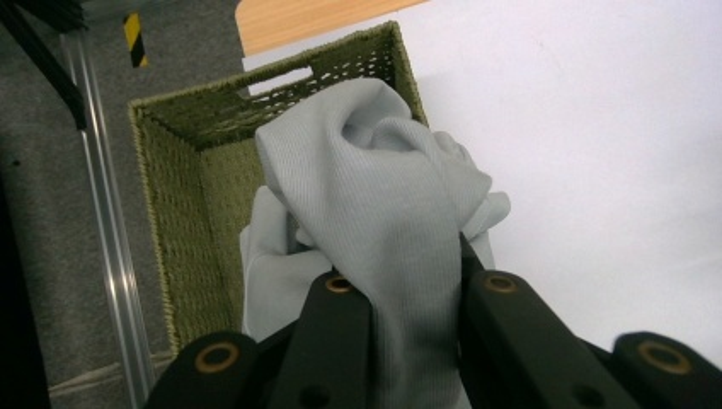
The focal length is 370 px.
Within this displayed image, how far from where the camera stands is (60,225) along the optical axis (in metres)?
1.16

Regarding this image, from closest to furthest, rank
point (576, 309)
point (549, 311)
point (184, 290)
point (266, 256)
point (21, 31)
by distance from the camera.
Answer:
point (549, 311), point (266, 256), point (184, 290), point (576, 309), point (21, 31)

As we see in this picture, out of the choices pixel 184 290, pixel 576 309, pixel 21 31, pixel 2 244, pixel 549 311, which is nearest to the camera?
pixel 549 311

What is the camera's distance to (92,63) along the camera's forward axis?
3.974ft

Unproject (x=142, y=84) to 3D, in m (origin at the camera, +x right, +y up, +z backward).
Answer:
(-0.708, 0.389, -1.187)

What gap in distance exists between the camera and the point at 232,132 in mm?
425

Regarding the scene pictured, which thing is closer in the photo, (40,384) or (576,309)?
(576,309)

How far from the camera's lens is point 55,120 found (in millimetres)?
1211

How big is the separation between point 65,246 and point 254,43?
109.3 centimetres

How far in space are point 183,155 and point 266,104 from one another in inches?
4.27

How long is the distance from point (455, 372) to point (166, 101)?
1.190 ft

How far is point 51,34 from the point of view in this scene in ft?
4.04

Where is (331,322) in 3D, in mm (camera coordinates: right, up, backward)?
(-5, -21, -65)

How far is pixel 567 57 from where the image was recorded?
1.411 ft

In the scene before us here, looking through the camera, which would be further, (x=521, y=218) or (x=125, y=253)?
(x=125, y=253)

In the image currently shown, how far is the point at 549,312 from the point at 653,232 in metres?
0.43

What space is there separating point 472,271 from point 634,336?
1.22 inches

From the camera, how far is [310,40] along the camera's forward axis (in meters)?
0.46

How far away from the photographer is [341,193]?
0.08m

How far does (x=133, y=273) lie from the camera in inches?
43.94

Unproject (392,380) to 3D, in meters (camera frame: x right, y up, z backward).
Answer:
(0.007, -0.037, -0.077)

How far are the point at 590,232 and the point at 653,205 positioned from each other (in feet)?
0.24
